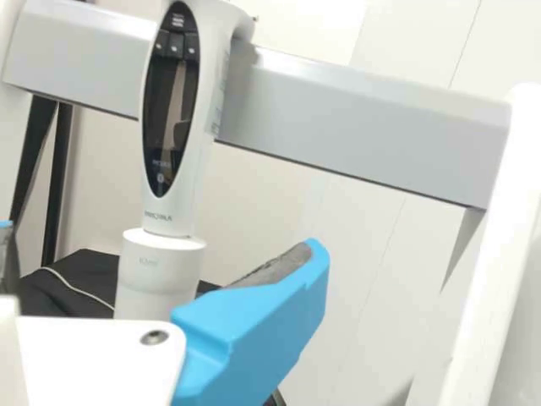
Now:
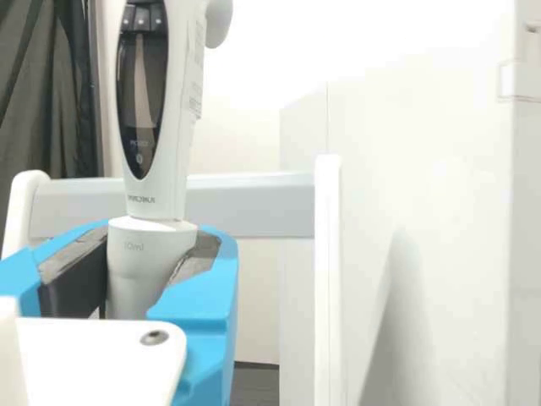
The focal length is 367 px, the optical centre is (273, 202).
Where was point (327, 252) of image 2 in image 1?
[512, 239]
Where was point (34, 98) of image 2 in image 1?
out of view
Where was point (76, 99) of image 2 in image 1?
out of view
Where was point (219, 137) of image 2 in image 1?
hidden
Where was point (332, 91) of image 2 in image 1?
out of view
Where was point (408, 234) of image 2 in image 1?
out of view
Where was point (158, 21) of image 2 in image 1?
moved
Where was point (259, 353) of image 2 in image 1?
[223, 278]
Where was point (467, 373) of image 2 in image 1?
out of view
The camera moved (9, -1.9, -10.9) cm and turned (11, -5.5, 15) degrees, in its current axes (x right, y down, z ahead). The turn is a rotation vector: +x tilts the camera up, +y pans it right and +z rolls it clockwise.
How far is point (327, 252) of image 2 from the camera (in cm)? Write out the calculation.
In image 1: (512, 239)
Lens distortion: small
Corrected for the turn = (512, 239) rotated by (-11, 5.5, -15) degrees = (583, 242)
Parallax in x = 583 - 327 = 256 px
Pixels from centre = 583 - 273 = 310 px
Depth = (focal length × move right - pixels from centre × move ahead) / parallax = (367 × 9 - 310 × (-10.9)) / 256 = (3303 - (-3379)) / 256 = 6682 / 256 = 26.1 cm
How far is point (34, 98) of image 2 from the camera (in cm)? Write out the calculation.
In image 1: out of view, so can't triangulate
Estimated depth ≈ 106.0 cm
